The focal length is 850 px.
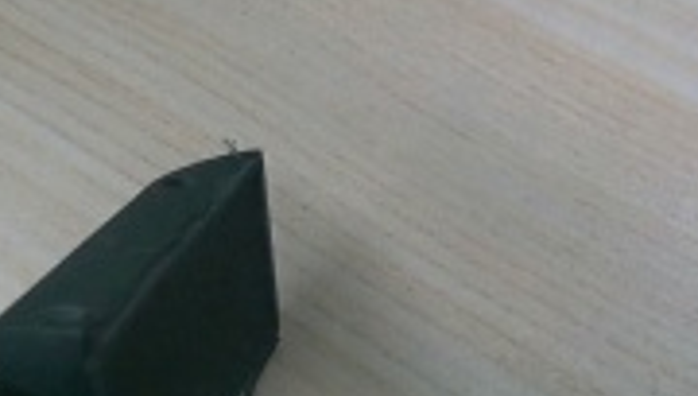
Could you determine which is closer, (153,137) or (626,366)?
(626,366)

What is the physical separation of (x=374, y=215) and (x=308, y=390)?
0.02 metres

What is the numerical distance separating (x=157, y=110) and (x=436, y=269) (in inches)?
1.84

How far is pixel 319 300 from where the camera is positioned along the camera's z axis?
10.9cm

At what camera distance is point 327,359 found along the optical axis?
0.347 ft

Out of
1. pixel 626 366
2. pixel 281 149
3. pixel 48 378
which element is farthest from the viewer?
pixel 281 149

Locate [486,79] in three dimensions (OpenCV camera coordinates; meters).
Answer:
(0.020, -0.017, 0.119)

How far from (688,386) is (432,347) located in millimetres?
31

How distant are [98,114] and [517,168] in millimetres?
60

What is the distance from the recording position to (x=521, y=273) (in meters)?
0.10

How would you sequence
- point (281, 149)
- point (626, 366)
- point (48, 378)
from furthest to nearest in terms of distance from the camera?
point (281, 149) > point (626, 366) > point (48, 378)

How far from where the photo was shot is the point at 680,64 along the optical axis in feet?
0.37

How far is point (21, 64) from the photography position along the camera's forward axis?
0.439 ft

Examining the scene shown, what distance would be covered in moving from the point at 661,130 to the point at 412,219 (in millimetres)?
36

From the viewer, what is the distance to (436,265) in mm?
108

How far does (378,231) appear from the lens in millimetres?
112

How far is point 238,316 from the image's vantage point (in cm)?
8.4

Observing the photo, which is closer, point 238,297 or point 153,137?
point 238,297

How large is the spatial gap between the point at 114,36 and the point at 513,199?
65 millimetres

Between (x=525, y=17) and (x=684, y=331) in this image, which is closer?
(x=684, y=331)

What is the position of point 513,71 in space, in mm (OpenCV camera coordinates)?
(24, -18, 118)

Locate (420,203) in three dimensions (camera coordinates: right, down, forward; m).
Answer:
(0.010, 0.001, 0.112)

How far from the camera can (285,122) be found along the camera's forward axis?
12.1cm
